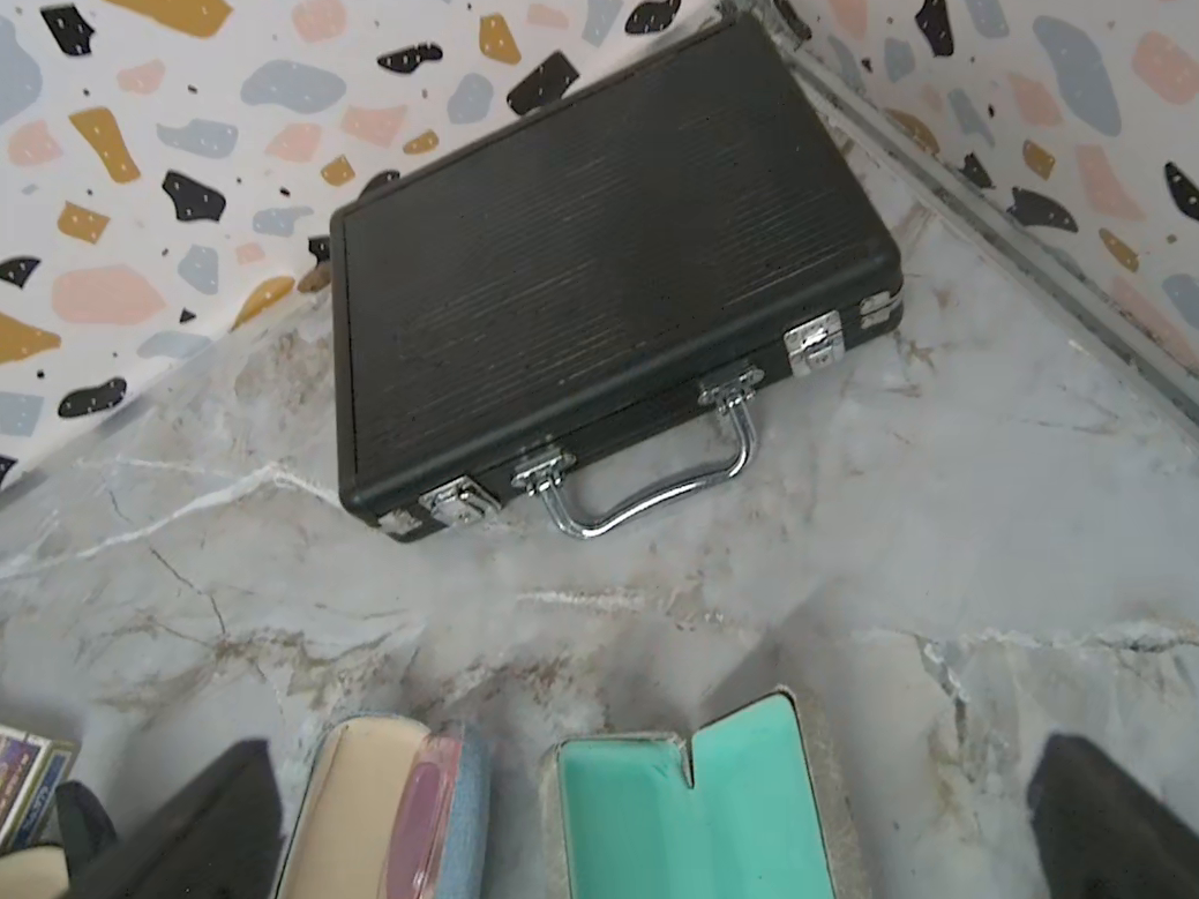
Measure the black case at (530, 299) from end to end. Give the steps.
Physical size ≈ 28.9 cm
Edge pixels: (336, 386), (842, 161)
Size in the image = √((842 - 336)² + (386 - 161)²) = 554 px
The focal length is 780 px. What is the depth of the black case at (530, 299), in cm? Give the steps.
Distance from the camera = focal length × physical size / size in the image = 780 × 28.9 / 554 = 40.7 cm
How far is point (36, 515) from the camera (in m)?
0.53
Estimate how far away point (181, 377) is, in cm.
55.6
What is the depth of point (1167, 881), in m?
0.07
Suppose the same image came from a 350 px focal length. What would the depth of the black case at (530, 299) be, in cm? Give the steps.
Distance from the camera = focal length × physical size / size in the image = 350 × 28.9 / 554 = 18.3 cm
